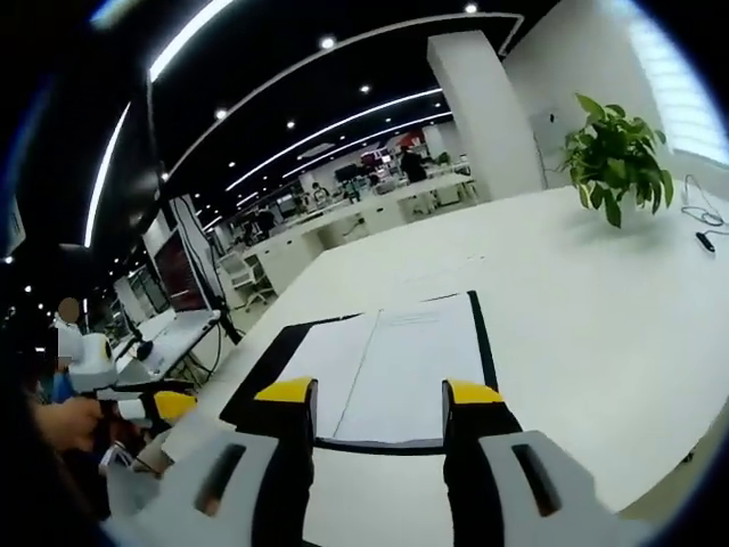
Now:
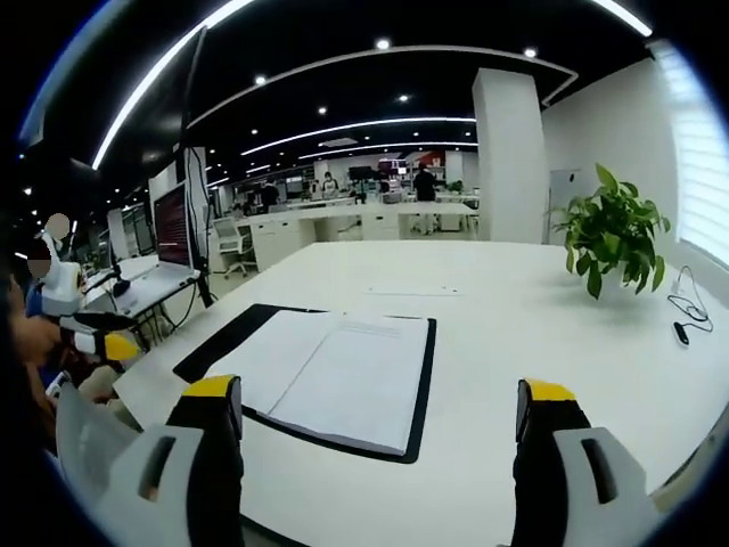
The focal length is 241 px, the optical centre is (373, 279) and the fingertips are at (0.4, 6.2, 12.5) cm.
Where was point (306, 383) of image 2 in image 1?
[365, 393]
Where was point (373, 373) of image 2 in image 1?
[430, 362]
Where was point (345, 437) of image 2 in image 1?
[426, 439]
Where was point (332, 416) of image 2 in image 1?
[402, 421]
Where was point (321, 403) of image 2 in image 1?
[387, 410]
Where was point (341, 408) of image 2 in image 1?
[410, 409]
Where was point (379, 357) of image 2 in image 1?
[432, 344]
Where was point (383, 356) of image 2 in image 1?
[435, 342]
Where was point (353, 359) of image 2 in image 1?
[406, 354]
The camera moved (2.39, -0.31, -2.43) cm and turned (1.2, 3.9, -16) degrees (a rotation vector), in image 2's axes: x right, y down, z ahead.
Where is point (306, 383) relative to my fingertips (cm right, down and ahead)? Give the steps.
Same point in image 1: (365, 393)
Lens distortion: too large to triangulate
Depth ≈ 33.1 cm
Right of the camera ≈ -10.1 cm
Down from the camera ≈ 15.7 cm
From the fingertips = (right, down, depth) − fingertips = (-10.1, 15.7, 33.1) − (0.4, 6.2, 12.5) = (-10.5, 9.5, 20.6) cm
Between the fingers? no
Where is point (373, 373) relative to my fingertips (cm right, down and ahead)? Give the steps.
Same point in image 1: (430, 362)
Lens distortion: too large to triangulate
Depth ≈ 34.6 cm
Right of the camera ≈ -0.1 cm
Down from the camera ≈ 14.2 cm
From the fingertips = (right, down, depth) − fingertips = (-0.1, 14.2, 34.6) − (0.4, 6.2, 12.5) = (-0.5, 8.0, 22.1) cm
Between the fingers? no
